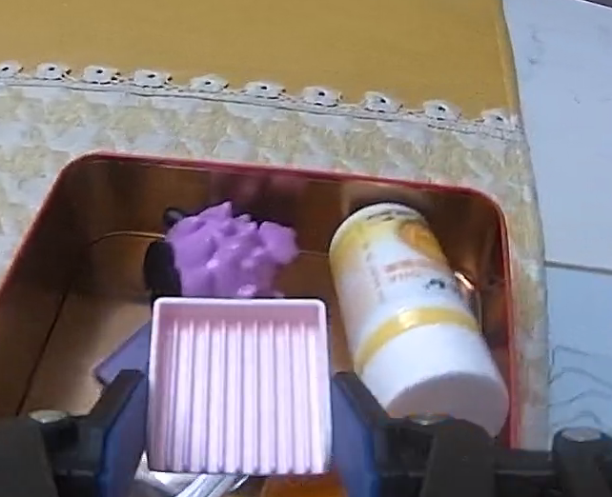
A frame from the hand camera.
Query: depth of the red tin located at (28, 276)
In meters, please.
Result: 0.259 m
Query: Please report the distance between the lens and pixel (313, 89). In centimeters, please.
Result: 41.4 cm
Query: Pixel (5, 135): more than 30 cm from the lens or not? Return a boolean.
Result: true
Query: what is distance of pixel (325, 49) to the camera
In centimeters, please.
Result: 44.3 cm
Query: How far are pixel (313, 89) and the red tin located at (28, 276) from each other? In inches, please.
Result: 8.6 in
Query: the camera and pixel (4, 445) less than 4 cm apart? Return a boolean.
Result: false
